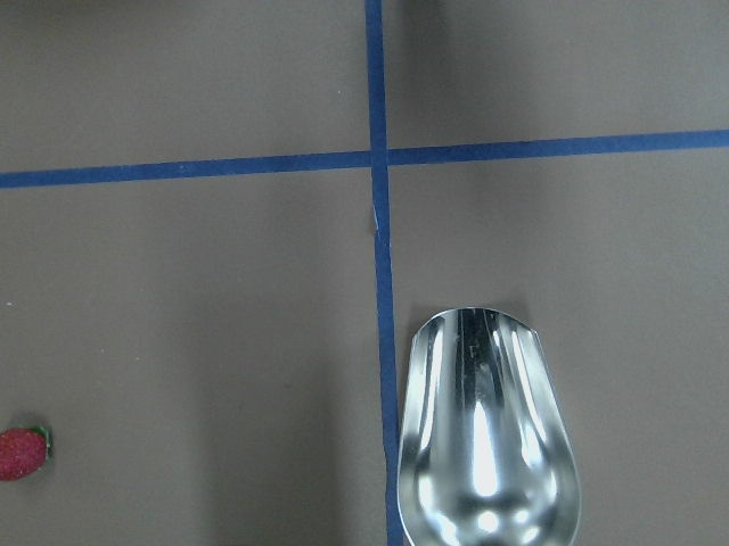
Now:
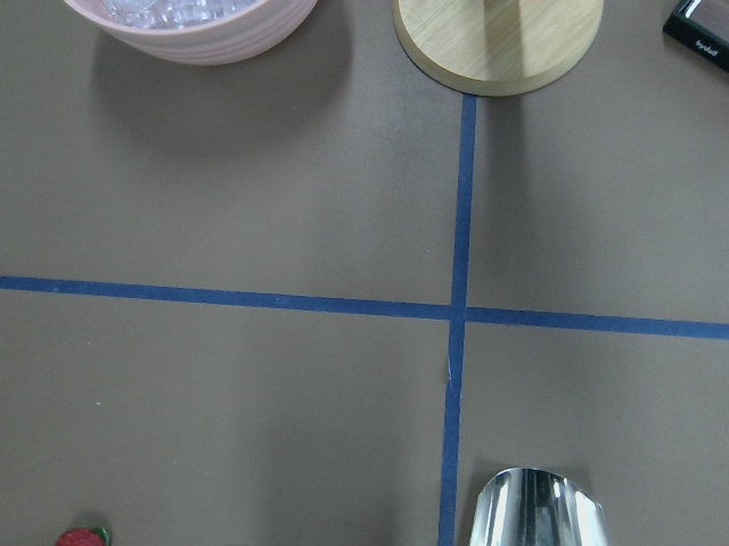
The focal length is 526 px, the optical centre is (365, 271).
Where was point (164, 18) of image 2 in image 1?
out of view
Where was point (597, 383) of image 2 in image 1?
[530, 214]
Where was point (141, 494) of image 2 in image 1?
[74, 387]
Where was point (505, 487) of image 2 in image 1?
[440, 329]
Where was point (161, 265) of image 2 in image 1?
[46, 146]
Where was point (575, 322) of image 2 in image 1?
[504, 151]
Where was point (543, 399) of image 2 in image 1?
[476, 237]
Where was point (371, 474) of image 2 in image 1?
[307, 336]
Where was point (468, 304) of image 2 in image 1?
[389, 146]
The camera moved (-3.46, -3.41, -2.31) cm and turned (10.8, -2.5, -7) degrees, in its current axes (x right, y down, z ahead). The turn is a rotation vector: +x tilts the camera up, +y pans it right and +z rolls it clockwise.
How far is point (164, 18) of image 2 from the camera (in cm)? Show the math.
Match in image 1: out of view, so can't triangulate
Estimated depth ≈ 35.0 cm
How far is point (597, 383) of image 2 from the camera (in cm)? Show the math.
Match in image 1: (530, 214)
Lens distortion: small
With the camera's turn undone = (530, 214) rotated by (-10.8, 2.5, 7) degrees = (555, 335)
Disparity in y = 335 - 383 = -48 px
Pixels from centre = 335 - 271 = 64 px
Depth = (focal length * move down - pixels from centre * move ahead) / disparity = (526 * (-3.41) - 64 * (-2.31)) / (-48) = (-1793.66 - (-147.84)) / (-48) = -1645.82 / (-48) = 34.3 cm
